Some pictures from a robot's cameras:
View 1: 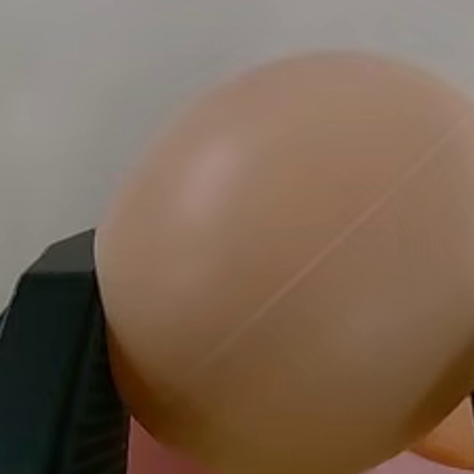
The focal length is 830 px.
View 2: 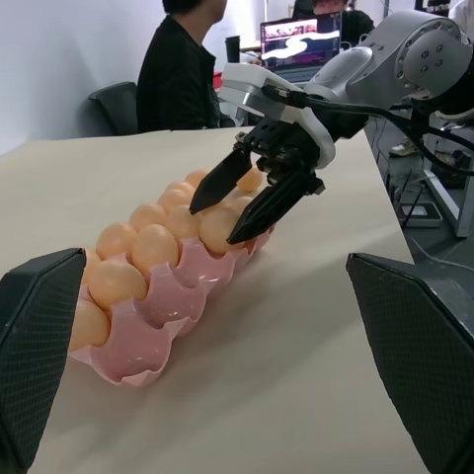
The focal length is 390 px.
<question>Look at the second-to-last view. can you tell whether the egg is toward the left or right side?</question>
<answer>right</answer>
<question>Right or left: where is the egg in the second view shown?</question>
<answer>left</answer>
